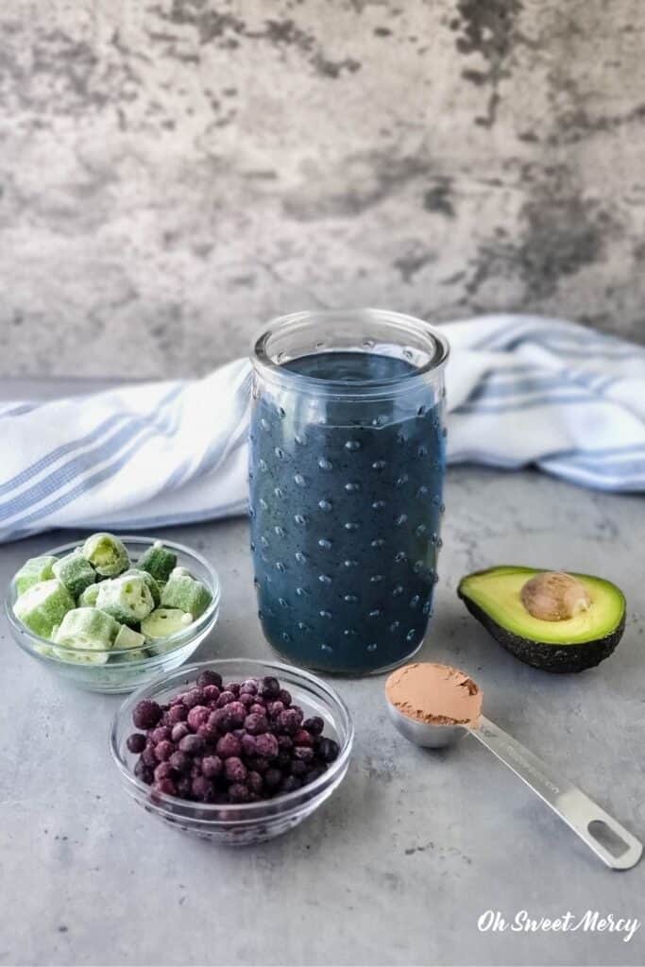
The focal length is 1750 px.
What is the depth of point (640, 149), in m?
0.996
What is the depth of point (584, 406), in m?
0.962
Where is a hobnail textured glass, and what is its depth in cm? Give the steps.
Pixel: (348, 489)
Edges: (346, 672), (351, 313)
Size in pixels = sqrt((351 - 346)^2 + (672 - 313)^2) = 359 px
True size: about 15.0 cm
Depth = focal length * true size / size in pixels = 1750 * 15.0 / 359 = 73.1 cm
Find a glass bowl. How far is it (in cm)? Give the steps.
Pixel: (234, 813)
Edges: (122, 780), (352, 736)
Size in pixels = sqrt((352 - 122)^2 + (780 - 736)^2) = 234 px
True size: about 8.9 cm
Depth = focal length * true size / size in pixels = 1750 * 8.9 / 234 = 66.6 cm
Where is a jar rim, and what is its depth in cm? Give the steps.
Pixel: (349, 316)
Edges: (250, 351), (448, 349)
Size in pixels = sqrt((448 - 250)^2 + (351 - 349)^2) = 198 px
True size: about 8.3 cm
Depth = focal length * true size / size in pixels = 1750 * 8.3 / 198 = 73.4 cm
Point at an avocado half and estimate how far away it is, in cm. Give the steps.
Pixel: (538, 633)
Edges: (457, 592), (619, 638)
Size in pixels = sqrt((619 - 457)^2 + (638 - 592)^2) = 168 px
True size: about 7.3 cm
Depth = focal length * true size / size in pixels = 1750 * 7.3 / 168 = 76.0 cm
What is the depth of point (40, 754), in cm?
72.4
